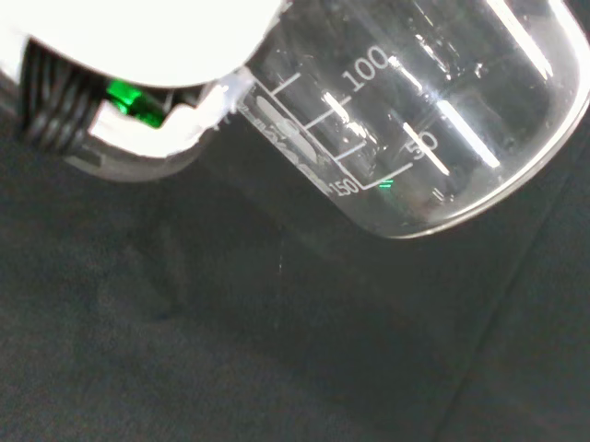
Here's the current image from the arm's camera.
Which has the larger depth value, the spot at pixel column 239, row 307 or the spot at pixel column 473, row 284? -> That would be the spot at pixel column 473, row 284.
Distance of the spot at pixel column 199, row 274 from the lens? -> Around 267mm.
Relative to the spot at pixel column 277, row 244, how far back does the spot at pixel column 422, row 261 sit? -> The gap is 49mm.
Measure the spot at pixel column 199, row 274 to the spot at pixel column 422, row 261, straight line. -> Close to 139mm.
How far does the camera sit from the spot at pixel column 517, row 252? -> That's 376mm.
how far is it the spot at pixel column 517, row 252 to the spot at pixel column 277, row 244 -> About 180mm, straight-line.
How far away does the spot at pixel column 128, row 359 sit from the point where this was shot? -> The depth is 255mm.
